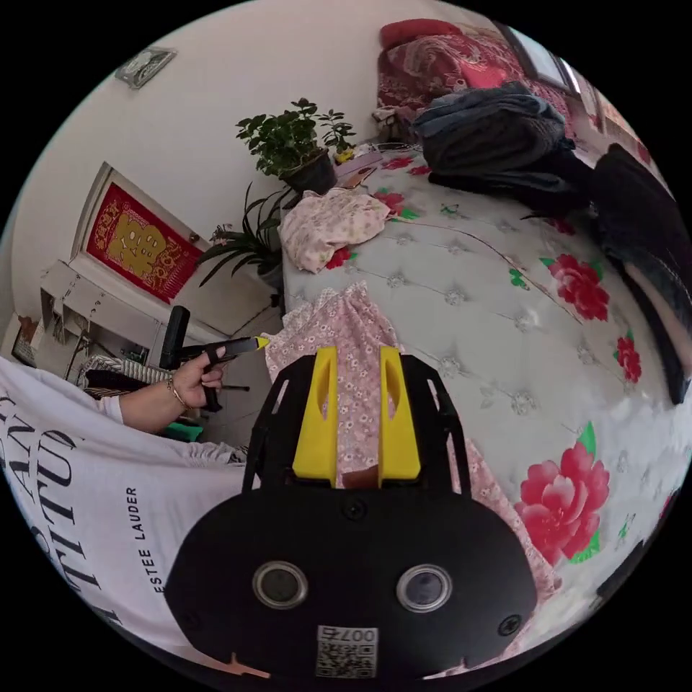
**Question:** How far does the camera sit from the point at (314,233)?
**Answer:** 0.701 meters.

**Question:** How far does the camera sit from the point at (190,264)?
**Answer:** 1.917 meters.

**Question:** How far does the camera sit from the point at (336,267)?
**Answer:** 0.731 meters.

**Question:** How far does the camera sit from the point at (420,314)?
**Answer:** 0.518 meters.

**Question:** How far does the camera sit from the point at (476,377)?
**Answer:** 0.401 meters.

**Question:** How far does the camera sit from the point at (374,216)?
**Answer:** 0.656 meters.

